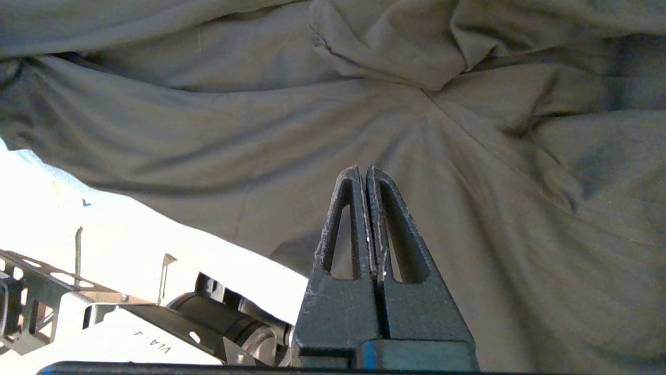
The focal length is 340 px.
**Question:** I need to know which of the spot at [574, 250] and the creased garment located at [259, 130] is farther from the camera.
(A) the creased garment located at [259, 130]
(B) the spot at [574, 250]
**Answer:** A

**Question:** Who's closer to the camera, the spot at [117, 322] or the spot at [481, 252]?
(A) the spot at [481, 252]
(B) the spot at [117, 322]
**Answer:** A

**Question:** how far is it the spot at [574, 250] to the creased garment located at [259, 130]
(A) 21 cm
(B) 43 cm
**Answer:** A

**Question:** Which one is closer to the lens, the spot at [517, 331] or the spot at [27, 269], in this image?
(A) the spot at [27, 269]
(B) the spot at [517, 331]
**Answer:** B

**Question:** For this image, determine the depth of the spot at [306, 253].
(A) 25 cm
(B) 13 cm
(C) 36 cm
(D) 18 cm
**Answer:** A

